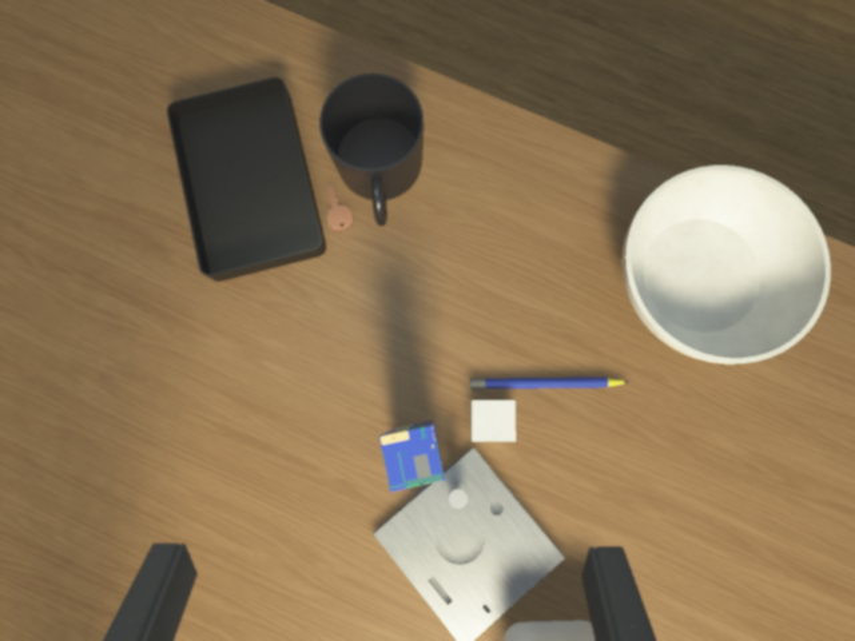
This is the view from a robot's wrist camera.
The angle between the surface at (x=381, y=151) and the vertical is 90°.
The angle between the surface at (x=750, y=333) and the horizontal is 45°.
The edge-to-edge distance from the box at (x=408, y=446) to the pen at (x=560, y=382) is 4.5 cm.
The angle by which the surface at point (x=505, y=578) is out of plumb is 90°.
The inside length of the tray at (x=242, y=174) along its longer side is 17.4 cm.
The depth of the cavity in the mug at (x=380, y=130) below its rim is 7.1 cm.
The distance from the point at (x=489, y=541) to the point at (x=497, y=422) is 10.6 cm.
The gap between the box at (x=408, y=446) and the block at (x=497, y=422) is 3.0 cm.
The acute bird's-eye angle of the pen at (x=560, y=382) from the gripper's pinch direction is 1°.
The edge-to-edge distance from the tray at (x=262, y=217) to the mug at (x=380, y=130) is 2.7 cm.
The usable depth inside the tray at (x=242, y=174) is 2.2 cm.
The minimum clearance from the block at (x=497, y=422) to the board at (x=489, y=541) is 0.7 cm.
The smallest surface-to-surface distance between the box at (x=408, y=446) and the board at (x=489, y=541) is 0.8 cm.
